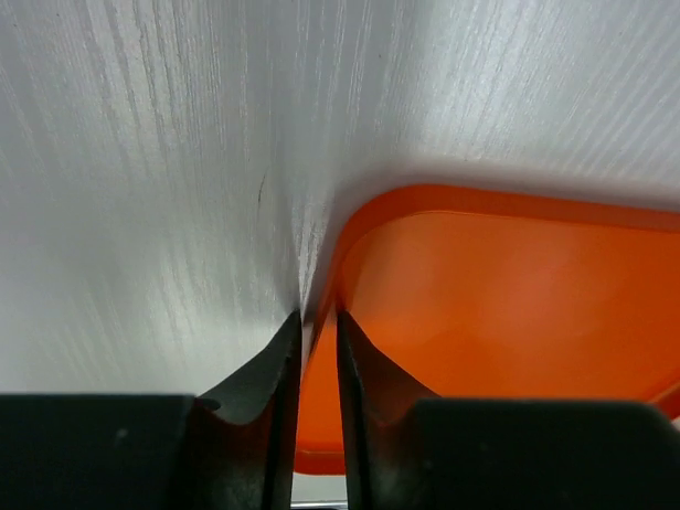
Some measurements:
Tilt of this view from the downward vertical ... 45°
